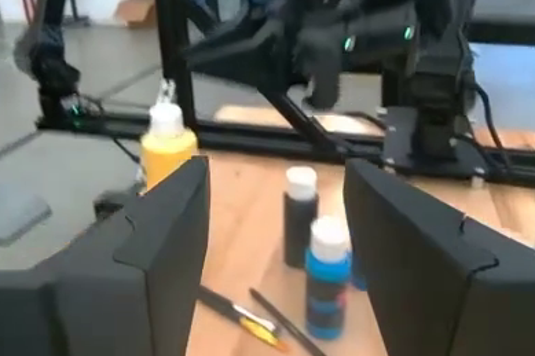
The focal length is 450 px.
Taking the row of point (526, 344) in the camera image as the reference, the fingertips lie above it.
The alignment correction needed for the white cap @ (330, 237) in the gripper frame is 5.4 cm to the right and 13.8 cm down.
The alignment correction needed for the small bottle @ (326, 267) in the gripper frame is 5.2 cm to the right and 16.1 cm down.
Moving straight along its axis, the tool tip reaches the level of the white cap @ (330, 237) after 18.2 cm.
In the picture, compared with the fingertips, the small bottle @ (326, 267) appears lower.
